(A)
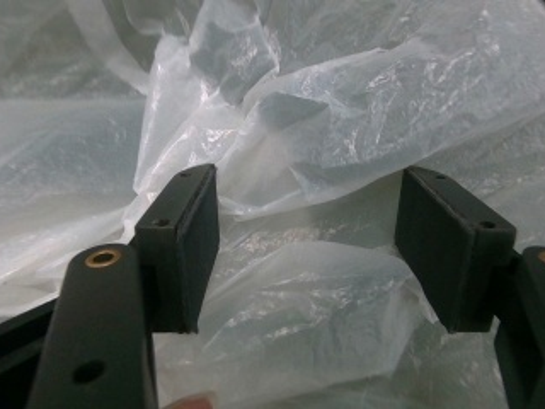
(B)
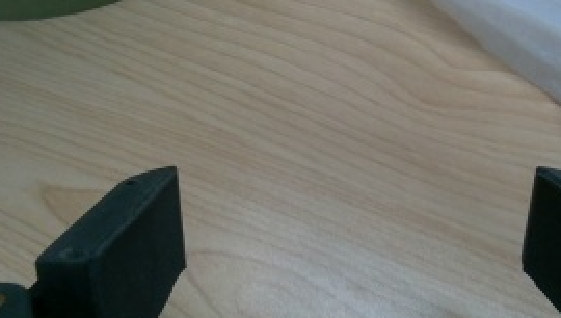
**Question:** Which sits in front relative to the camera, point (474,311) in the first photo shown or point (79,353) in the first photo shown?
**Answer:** point (79,353) in the first photo shown

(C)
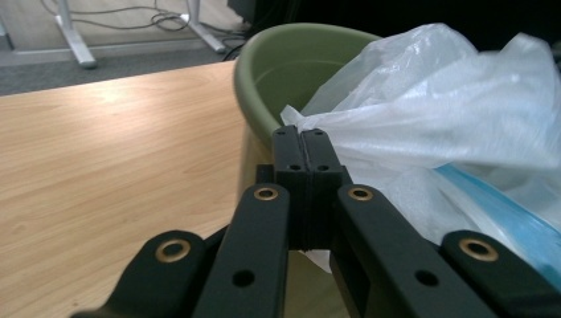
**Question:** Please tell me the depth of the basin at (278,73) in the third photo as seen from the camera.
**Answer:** ~23.5 centimeters

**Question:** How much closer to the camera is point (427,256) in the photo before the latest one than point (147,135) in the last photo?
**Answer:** 23.9 centimeters

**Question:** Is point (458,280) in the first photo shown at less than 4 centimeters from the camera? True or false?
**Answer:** false

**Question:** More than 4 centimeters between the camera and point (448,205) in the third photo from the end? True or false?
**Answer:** true

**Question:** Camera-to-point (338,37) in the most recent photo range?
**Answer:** ~25.2 centimeters

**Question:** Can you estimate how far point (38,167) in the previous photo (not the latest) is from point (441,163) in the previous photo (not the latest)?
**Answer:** ~13.9 centimeters

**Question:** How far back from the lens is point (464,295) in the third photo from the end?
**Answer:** ~7.9 centimeters

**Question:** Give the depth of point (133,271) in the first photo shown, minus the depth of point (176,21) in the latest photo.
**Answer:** -187.4 centimeters

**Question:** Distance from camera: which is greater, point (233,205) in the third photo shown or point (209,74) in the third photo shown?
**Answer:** point (209,74) in the third photo shown

